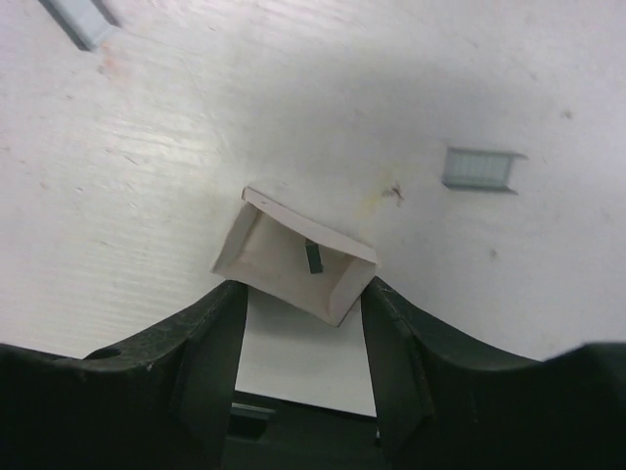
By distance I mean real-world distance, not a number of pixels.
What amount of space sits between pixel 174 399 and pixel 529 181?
129 mm

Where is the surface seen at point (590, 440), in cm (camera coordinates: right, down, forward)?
(2.5, 1.9, 3.5)

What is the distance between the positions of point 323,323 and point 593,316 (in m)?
0.11

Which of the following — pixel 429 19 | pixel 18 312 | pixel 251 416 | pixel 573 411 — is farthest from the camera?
pixel 251 416

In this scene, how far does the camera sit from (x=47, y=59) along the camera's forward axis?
11.8 centimetres

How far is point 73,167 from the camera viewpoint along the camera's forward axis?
0.13m

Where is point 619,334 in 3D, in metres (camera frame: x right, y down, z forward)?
(0.130, 0.042, 0.160)

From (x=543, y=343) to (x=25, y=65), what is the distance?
0.22m

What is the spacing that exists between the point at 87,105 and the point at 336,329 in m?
0.12

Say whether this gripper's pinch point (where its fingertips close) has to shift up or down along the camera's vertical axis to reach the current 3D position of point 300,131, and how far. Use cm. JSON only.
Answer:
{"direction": "up", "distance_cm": 5.2}

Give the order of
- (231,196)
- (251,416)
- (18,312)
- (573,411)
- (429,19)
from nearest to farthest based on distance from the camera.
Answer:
(573,411) < (429,19) < (231,196) < (18,312) < (251,416)

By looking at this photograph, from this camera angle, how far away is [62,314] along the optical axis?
0.16 meters

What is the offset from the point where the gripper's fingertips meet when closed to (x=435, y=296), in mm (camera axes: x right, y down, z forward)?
(52, 6, 4)

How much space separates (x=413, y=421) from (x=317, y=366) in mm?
96

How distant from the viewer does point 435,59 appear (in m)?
0.12

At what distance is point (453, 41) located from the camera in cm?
11.6

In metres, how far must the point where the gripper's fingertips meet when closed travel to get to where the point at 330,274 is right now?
0.01

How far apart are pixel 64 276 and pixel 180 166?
0.07 meters

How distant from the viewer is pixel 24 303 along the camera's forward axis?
0.15 m

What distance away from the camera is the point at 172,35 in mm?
115

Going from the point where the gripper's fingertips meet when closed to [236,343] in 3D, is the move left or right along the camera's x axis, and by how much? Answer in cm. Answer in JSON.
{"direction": "left", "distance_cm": 2.2}

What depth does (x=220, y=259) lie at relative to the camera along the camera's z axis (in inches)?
5.76

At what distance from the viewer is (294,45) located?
0.381 ft

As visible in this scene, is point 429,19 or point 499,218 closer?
point 429,19

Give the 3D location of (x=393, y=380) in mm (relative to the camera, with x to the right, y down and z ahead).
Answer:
(20, 36, 94)

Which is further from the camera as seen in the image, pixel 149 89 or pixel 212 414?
pixel 149 89

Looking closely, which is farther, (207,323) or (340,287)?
(340,287)
